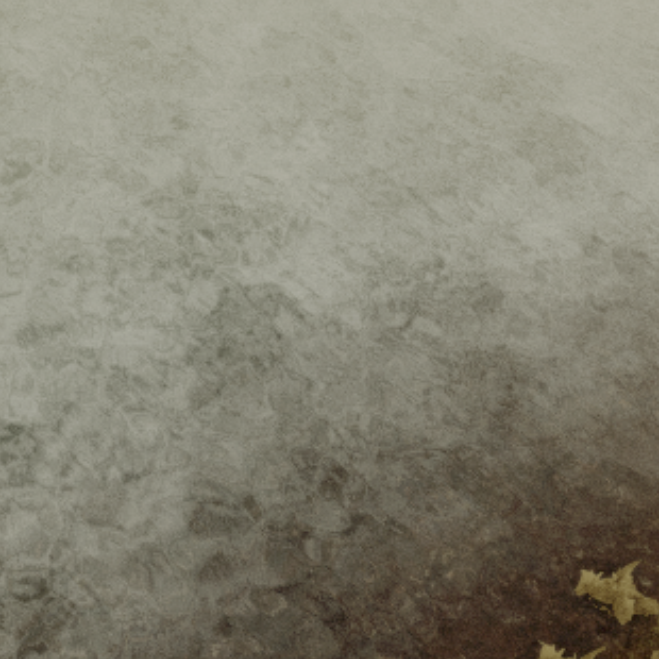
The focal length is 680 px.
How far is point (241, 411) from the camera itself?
19.6ft

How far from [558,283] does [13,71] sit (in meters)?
7.27

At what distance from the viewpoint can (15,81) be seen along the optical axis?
30.7ft

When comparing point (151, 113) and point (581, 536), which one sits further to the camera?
point (151, 113)

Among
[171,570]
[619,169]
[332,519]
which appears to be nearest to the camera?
[171,570]

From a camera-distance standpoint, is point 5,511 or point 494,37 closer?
point 5,511

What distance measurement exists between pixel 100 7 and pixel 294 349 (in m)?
6.94

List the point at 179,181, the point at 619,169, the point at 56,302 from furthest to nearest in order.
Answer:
the point at 619,169 > the point at 179,181 > the point at 56,302

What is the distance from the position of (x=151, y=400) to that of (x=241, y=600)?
6.72 ft

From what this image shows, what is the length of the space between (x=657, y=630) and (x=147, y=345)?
4957 millimetres

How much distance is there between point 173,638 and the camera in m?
4.51

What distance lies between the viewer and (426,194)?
836 cm

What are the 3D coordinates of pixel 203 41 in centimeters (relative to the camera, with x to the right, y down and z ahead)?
(-174, -380, 1040)

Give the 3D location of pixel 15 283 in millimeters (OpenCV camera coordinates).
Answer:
(-3059, -373, 6887)

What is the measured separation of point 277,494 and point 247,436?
630mm

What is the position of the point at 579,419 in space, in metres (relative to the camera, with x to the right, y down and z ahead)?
(2.28, 0.86, 6.16)

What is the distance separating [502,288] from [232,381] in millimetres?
3047

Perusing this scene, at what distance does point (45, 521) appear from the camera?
511 centimetres

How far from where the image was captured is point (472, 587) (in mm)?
4921

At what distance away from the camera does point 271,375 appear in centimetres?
628

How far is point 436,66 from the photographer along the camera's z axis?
411 inches

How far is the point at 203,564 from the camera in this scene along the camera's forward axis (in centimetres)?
492

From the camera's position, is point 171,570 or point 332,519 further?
point 332,519
